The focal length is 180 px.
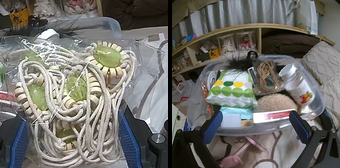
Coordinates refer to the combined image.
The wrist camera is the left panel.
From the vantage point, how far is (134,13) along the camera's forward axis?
632mm

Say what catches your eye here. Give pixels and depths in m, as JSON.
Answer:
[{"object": "bead bag", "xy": [73, 96], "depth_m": 0.111}]

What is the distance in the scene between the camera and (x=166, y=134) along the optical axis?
0.35m

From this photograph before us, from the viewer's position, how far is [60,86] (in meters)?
0.11

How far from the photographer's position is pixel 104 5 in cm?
69.2

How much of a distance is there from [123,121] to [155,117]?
1.048 ft

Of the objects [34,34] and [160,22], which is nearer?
[34,34]

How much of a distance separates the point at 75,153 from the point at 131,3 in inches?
24.98

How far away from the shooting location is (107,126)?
4.29 inches

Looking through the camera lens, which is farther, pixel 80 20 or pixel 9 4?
pixel 9 4

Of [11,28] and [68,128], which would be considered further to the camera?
[11,28]

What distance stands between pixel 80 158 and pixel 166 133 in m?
0.31

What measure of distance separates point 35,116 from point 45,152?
2.6cm

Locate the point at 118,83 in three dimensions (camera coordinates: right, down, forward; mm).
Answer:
(22, 0, 117)

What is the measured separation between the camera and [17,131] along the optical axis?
0.291 ft

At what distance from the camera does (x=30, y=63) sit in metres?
0.12

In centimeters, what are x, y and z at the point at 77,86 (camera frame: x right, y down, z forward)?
(-0.4, 0.2, 11.3)

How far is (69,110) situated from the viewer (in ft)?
0.35
